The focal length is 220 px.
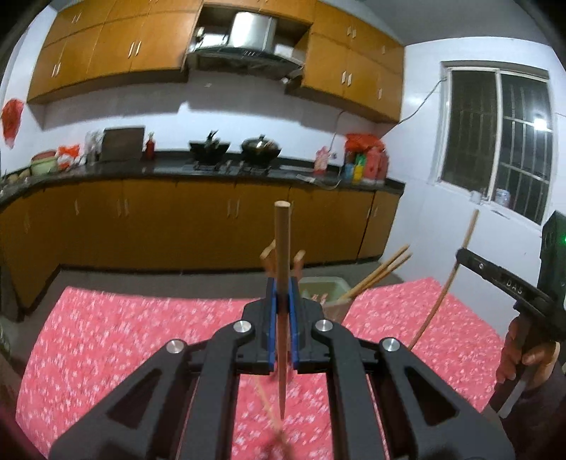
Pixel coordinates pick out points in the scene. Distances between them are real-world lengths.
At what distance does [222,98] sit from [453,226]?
218.4 centimetres

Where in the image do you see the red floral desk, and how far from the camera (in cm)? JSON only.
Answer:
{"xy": [123, 335], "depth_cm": 29.9}

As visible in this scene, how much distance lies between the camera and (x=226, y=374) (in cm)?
5.5

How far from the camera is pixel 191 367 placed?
0.06 m

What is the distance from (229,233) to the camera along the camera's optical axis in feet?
4.80

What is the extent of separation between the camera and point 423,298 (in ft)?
1.91

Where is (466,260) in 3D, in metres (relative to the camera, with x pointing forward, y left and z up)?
(0.183, -0.212, -0.034)

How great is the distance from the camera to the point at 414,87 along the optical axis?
1.51 m

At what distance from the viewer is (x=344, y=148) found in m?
2.07

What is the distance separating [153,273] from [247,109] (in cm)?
154.5

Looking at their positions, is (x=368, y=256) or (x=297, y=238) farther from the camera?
(x=368, y=256)

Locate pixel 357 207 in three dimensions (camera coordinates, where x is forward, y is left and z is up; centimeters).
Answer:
(174.2, -63.3, 19.3)

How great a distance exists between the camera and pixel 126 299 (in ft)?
1.26

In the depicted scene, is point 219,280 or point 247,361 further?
point 219,280

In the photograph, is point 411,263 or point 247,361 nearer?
point 247,361

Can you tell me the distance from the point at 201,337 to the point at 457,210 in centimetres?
186.2

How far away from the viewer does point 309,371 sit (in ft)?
0.22

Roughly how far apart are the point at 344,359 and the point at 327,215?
1651 millimetres
